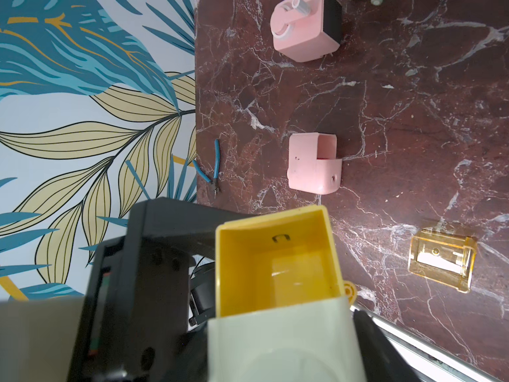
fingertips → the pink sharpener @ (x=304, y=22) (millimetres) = 306
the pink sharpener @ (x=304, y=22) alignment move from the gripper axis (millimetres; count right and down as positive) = [19, -143]
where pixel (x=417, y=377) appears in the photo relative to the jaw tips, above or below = below
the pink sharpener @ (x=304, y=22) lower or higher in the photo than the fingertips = higher
